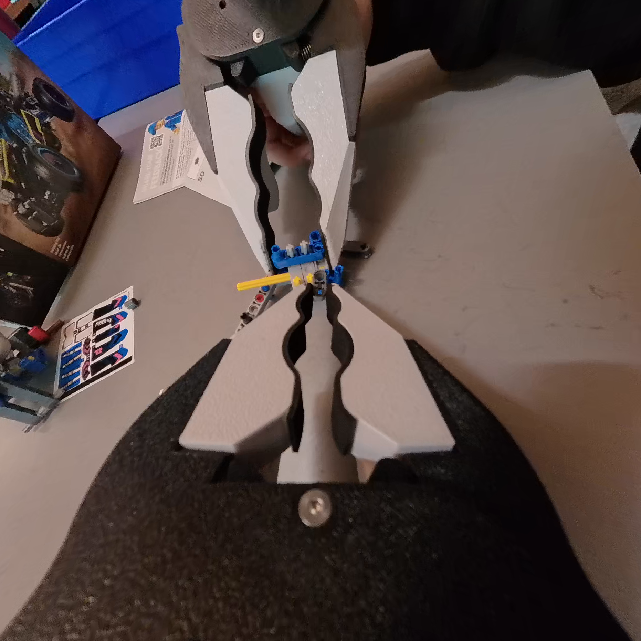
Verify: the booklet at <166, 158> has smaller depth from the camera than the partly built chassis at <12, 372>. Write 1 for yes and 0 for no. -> 0
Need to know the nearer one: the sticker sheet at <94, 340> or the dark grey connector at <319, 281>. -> The dark grey connector.
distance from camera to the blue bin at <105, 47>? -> 349 millimetres.
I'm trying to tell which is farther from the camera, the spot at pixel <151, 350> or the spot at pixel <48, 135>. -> The spot at pixel <48, 135>.
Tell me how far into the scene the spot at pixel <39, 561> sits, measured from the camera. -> 174 millimetres.
